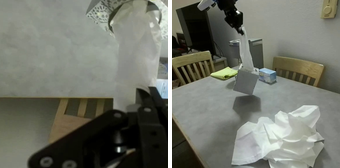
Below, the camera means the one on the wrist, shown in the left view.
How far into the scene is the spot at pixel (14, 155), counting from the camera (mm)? 762 mm
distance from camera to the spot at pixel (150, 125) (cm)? 10.1 cm
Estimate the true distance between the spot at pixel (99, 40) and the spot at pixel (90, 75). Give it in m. 0.132 m
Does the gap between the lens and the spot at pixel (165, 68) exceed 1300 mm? no
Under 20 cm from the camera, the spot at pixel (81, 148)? yes
